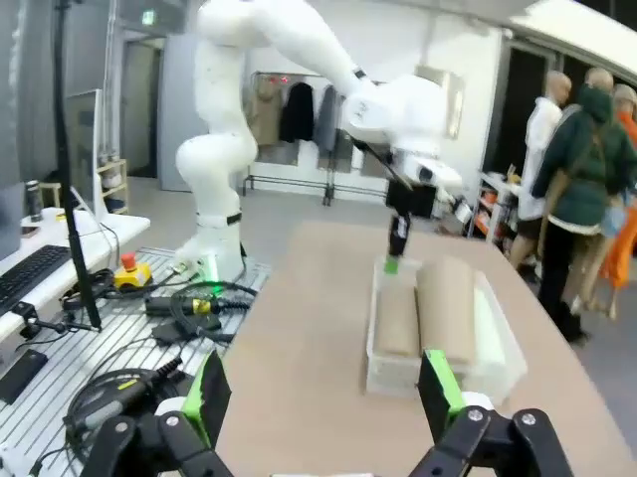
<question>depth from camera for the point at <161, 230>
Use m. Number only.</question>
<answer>2.945</answer>
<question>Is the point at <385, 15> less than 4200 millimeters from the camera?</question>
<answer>yes</answer>
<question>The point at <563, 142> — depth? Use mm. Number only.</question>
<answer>1439</answer>
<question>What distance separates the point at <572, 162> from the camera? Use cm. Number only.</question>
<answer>144.3</answer>
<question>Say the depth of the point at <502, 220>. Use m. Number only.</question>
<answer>2.587</answer>
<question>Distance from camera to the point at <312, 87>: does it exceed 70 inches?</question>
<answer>yes</answer>
